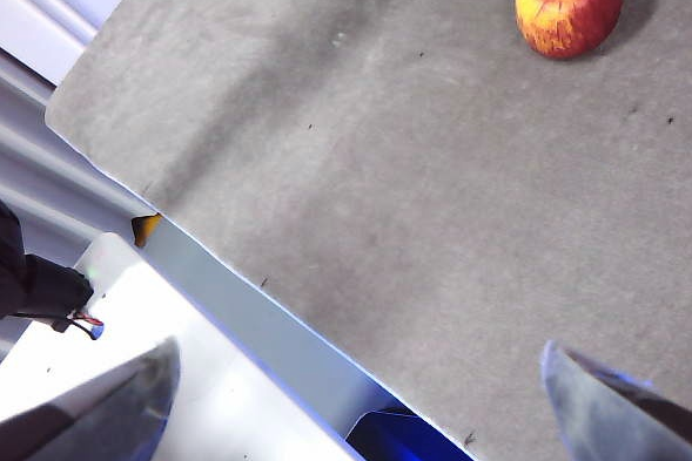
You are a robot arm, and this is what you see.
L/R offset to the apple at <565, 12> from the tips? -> 0.135 m to the right
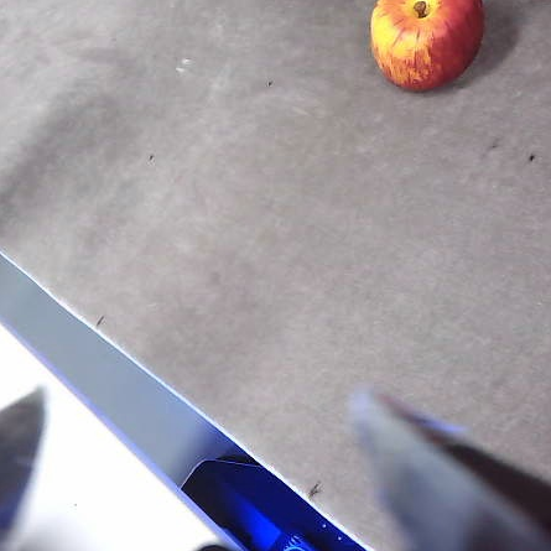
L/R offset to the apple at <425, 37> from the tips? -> 0.140 m to the right
